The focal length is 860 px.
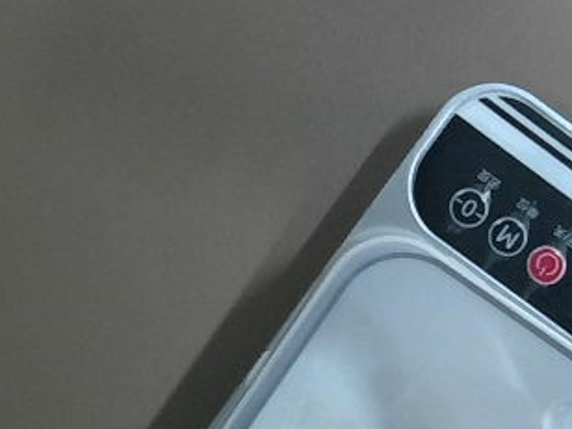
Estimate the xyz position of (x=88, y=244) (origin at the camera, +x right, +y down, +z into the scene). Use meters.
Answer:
(-0.060, 0.009, 0.273)

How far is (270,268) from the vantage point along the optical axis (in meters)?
0.27

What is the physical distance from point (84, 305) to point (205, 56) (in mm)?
85

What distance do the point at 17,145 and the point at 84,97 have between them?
0.082 feet

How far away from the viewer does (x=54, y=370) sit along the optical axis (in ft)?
0.90

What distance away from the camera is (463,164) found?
253 mm

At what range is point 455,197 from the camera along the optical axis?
25.3 centimetres

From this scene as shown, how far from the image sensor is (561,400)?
24.0cm

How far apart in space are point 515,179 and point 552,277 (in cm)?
3.1

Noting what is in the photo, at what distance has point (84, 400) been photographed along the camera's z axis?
0.27 meters

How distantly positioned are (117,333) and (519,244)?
12.6 centimetres

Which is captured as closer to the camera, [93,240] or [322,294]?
[322,294]

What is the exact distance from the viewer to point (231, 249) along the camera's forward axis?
27.2 cm

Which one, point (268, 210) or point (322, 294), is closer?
point (322, 294)

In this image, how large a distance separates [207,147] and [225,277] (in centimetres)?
4.1

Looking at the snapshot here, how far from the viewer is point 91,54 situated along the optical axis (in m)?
0.27

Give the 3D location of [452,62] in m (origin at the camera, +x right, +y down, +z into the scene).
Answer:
(0.053, -0.048, 0.269)

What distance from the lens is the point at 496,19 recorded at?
269 mm

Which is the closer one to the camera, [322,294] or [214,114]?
[322,294]

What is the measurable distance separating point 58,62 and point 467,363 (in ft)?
0.50

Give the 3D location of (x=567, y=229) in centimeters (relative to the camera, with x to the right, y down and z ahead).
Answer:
(8.4, 0.4, 25.2)
